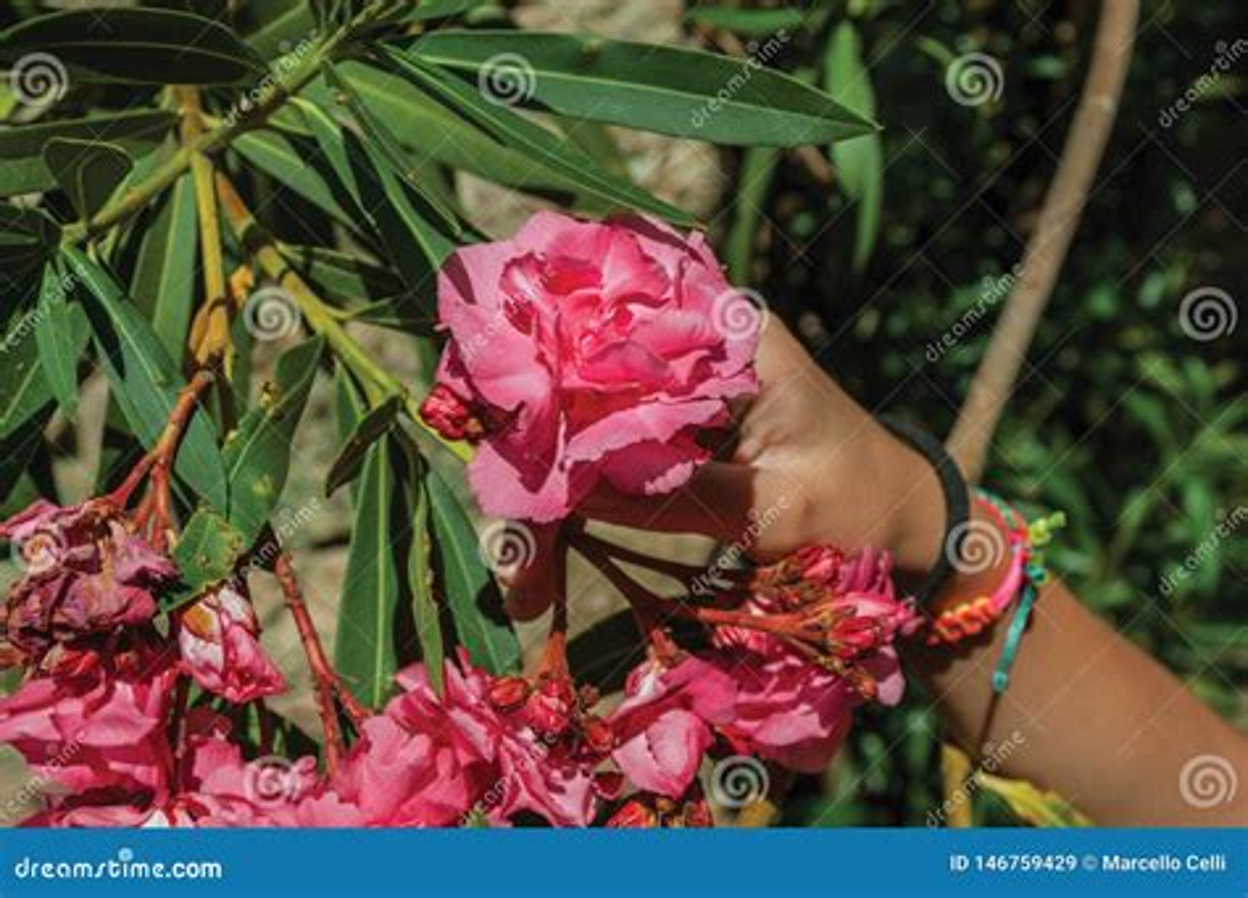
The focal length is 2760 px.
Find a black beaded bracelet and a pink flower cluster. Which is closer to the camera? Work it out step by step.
Black beaded bracelet: pixel (951, 501), depth ≈ 78.1 cm
Pink flower cluster: pixel (585, 362), depth ≈ 59.0 cm
Compare the depths: 59.0 < 78.1
Answer: pink flower cluster
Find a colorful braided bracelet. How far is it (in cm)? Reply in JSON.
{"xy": [1007, 591], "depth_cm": 78.9}
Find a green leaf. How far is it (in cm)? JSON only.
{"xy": [651, 85], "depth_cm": 66.6}
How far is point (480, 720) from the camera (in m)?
0.597
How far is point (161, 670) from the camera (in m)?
0.589
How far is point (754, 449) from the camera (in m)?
0.719
